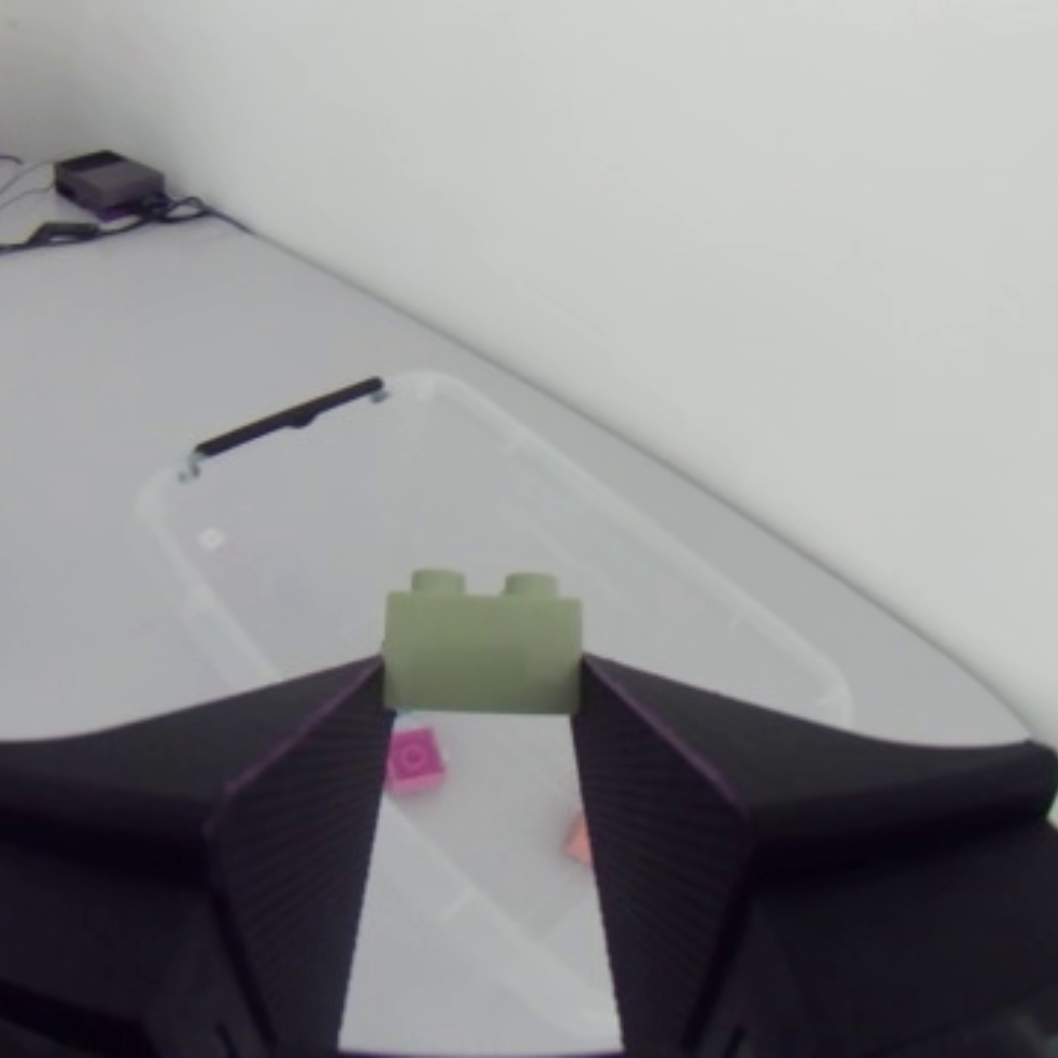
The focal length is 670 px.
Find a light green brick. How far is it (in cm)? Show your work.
Position in the image: (480, 639)
Endpoints: (382, 637), (582, 647)
Size in pixels = √((582 − 382)² + (647 − 637)²) = 200 px
True size ≈ 3.1 cm
Distance from the camera = focal length × true size ÷ size in pixels = 670 × 3.1 ÷ 200 = 10.4 cm
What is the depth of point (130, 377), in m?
0.585
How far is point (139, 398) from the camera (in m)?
0.565
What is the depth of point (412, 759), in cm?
35.7
